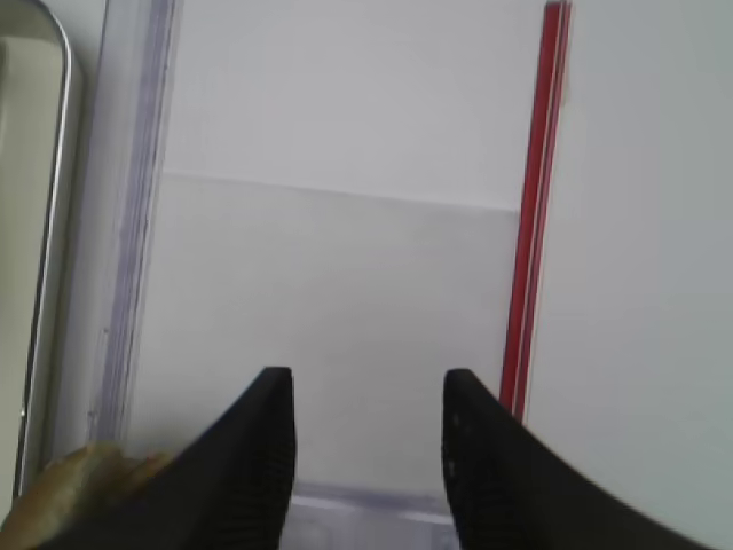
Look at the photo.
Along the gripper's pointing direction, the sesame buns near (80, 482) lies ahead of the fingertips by 2.3 centimeters.
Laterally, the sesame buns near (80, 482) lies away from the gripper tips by 8.3 centimeters left.
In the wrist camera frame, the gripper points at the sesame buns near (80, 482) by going down.
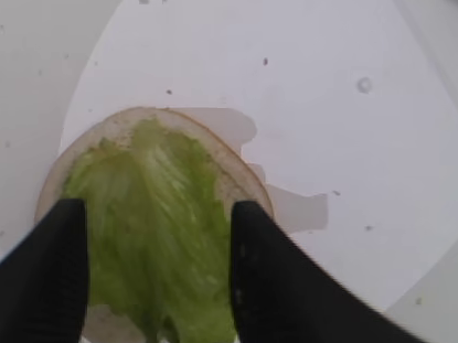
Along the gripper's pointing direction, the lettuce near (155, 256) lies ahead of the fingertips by 4.5 centimeters.
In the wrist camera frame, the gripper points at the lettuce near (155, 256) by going down.
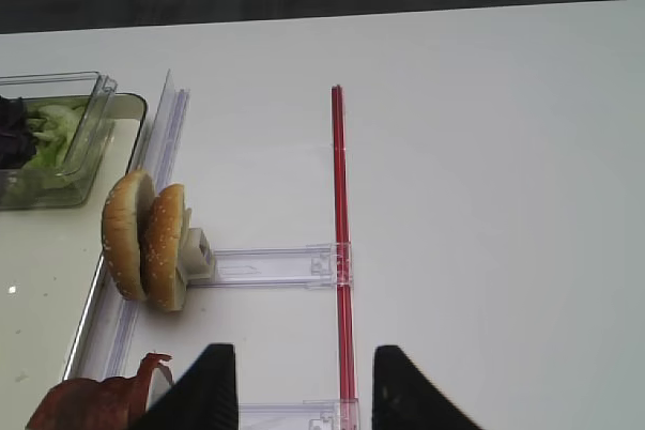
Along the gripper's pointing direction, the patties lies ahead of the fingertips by 13.3 centimeters.
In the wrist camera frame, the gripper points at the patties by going down.
